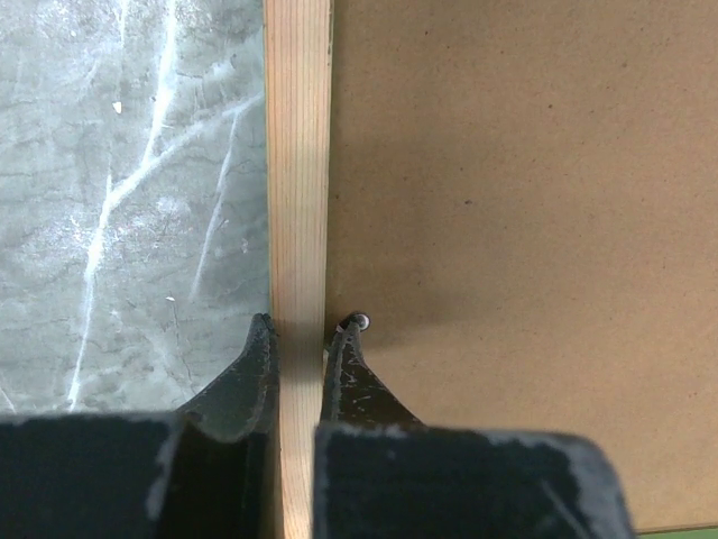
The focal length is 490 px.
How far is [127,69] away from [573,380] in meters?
0.180

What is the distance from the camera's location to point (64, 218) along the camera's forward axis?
132 millimetres

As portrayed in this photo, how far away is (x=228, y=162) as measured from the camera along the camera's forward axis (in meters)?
0.133

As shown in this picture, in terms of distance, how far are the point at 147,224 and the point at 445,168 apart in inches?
3.45

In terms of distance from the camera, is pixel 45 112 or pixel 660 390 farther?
pixel 660 390

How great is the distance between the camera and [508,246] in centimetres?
15.6

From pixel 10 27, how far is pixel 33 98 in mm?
16

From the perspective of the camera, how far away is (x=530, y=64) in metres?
0.132

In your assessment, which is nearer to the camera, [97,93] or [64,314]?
[97,93]

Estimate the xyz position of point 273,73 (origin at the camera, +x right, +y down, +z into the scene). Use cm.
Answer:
(-2.1, -4.8, 11.8)

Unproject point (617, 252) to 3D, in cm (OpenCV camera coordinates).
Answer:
(8.5, -0.6, 16.3)

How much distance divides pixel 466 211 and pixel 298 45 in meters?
0.068

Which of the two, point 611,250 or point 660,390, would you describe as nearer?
point 611,250

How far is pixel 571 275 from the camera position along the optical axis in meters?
0.164

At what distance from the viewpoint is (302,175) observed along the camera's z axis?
5.07 inches

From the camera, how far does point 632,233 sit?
0.526ft

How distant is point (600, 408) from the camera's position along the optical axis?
19.5 cm
